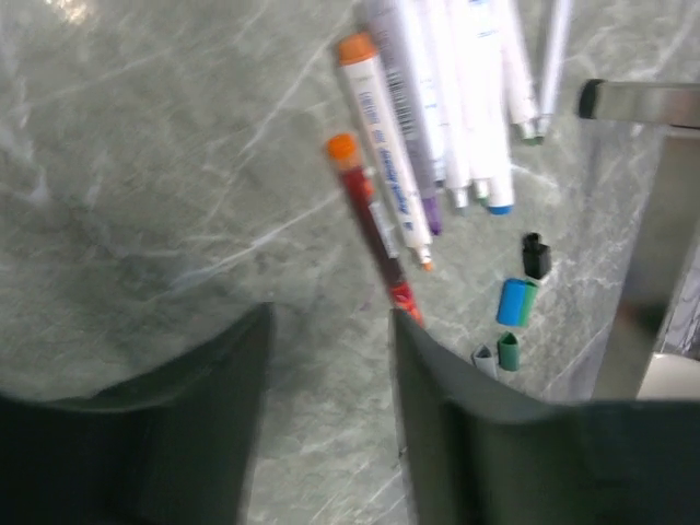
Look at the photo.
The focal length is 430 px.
The white pens near <461, 98>: how far in front of the fingers, along the direction the hand points, in cm?
9.2
The red pen near <373, 224>, relative to the gripper: left side or right side?
right
Is it a move to the right to line the TCP up with the white pens near <461, 98>?
Yes
How far should I advance the hand so its fingertips are level with the red pen near <373, 224>, in cm?
4.8
